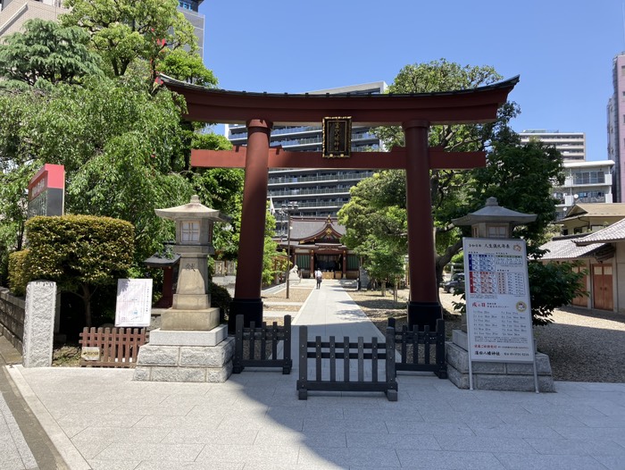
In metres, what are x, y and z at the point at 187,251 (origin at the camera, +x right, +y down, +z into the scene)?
(-2.30, 0.31, 7.40)

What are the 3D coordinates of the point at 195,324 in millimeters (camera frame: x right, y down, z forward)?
(-2086, 1594, 7113)

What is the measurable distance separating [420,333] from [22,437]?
19.7 ft

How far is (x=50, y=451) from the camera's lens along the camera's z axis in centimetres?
424

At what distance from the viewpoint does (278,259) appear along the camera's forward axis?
116 ft

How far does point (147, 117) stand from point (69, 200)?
110 inches

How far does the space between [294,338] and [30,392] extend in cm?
647

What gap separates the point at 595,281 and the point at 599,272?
27.3 inches

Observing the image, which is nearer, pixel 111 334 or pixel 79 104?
pixel 111 334

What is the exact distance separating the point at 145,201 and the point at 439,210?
8306 millimetres

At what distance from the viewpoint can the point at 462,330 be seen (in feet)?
24.2

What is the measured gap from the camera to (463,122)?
11266 millimetres

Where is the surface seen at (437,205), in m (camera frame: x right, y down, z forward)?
(5.05, -1.20, 16.12)

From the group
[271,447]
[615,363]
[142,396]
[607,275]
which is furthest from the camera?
[607,275]

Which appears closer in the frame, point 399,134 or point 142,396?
point 142,396

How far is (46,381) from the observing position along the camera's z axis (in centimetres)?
672

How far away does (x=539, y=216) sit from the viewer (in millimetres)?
10211

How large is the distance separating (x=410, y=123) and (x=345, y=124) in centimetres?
178

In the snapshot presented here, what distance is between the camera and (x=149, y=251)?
10727 mm

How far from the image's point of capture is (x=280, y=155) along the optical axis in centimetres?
1127

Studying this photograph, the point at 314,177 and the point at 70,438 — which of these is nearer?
the point at 70,438

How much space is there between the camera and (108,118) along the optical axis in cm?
990

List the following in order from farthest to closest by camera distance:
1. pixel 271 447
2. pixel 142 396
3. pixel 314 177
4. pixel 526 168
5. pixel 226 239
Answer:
pixel 314 177 → pixel 226 239 → pixel 526 168 → pixel 142 396 → pixel 271 447
